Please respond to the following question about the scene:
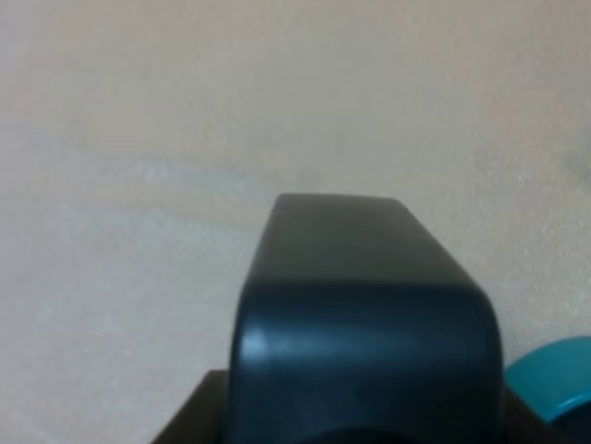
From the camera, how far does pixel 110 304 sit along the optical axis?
0.30 m

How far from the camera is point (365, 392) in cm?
8.6

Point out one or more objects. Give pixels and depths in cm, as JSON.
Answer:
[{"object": "bottle", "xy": [365, 332], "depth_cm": 8.7}]

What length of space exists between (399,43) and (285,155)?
0.06 m

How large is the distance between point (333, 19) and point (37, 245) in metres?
0.16

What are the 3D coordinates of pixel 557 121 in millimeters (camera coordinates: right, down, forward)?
(104, -40, 272)

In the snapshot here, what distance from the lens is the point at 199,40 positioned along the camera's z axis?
0.930 ft

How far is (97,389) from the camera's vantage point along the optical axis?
31.0 cm

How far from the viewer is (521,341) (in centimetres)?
28.5

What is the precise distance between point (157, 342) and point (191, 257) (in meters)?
0.04

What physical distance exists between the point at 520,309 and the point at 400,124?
92 mm

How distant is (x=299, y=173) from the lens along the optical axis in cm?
28.7

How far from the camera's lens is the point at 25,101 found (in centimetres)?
29.4

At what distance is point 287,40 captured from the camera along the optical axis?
0.28 meters

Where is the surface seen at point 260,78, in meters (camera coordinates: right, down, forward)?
(-0.014, -0.058, 0.283)

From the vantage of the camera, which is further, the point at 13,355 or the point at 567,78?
the point at 13,355

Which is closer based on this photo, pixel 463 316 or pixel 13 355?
pixel 463 316
